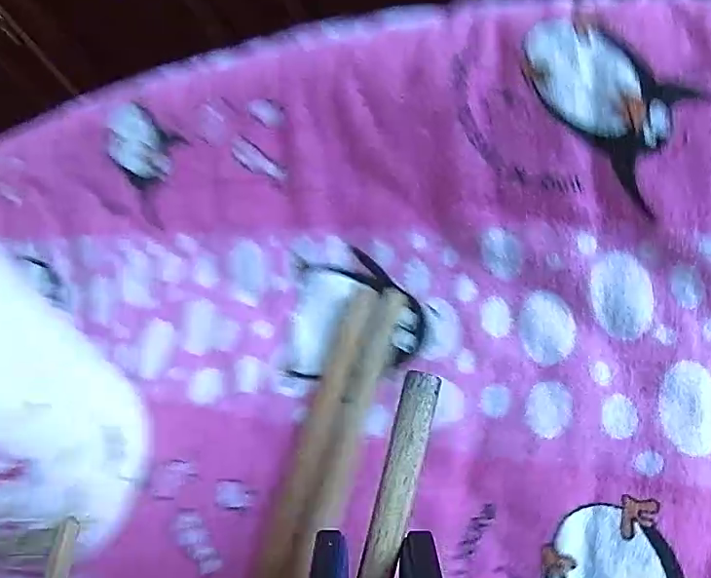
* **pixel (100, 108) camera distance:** 27.6 centimetres
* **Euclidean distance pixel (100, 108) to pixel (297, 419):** 19.7 centimetres
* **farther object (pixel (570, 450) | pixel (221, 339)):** Pixel (221, 339)
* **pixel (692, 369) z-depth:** 13.8 centimetres
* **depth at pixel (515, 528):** 13.7 centimetres
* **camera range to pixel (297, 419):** 18.3 centimetres
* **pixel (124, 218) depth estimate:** 26.0 centimetres
